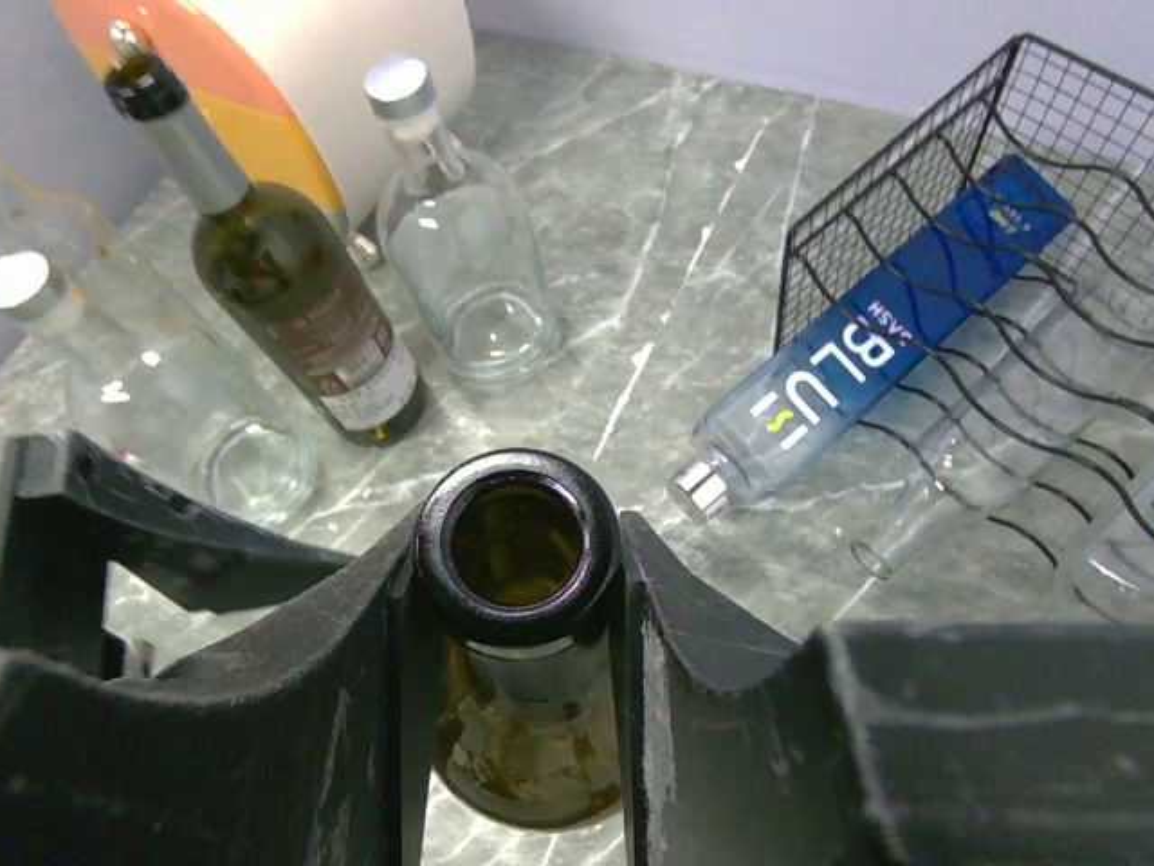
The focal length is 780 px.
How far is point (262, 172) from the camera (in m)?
0.55
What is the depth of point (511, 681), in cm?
13.1
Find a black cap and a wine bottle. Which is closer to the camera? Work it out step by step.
Black cap: pixel (146, 91), depth ~ 31.7 cm
Wine bottle: pixel (280, 275), depth ~ 40.1 cm
Comparison: 31.7 < 40.1
Closer to the camera: black cap
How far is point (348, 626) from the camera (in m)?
0.09
